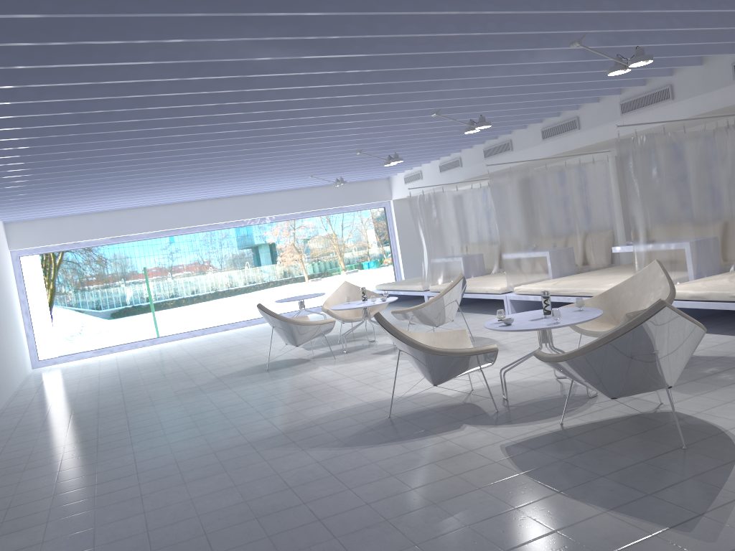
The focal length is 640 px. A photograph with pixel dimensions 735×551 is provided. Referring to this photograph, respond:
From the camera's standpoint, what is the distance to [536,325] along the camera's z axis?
4.27 metres

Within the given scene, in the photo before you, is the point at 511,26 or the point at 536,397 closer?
the point at 511,26

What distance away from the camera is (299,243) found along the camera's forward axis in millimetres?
14144

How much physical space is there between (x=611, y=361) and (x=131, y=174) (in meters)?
6.04

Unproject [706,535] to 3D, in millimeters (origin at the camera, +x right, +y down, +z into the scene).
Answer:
(1257, 964, 2359)

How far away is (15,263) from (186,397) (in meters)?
6.02

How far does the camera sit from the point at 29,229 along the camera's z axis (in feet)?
34.5

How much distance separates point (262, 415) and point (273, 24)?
119 inches

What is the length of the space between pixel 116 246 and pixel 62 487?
30.6 ft

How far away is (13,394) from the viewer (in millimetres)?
8222

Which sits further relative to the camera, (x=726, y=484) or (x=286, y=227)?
(x=286, y=227)

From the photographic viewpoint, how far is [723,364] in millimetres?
4550

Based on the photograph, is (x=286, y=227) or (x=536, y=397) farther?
(x=286, y=227)

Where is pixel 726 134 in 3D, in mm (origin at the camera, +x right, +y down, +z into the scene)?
(3670, -1444, 6516)

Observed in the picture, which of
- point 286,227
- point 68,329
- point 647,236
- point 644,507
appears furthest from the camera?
point 286,227

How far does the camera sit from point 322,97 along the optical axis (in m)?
5.09

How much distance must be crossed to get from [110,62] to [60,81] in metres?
0.44

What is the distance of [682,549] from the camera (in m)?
2.29

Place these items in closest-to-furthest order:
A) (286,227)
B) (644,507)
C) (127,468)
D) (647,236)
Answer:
(644,507), (127,468), (647,236), (286,227)

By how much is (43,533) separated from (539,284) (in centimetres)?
605

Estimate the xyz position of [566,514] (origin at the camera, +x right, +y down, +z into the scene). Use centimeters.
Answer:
(84, 101, 269)

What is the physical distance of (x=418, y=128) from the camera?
7.38 metres

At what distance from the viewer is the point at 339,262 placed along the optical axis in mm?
14499
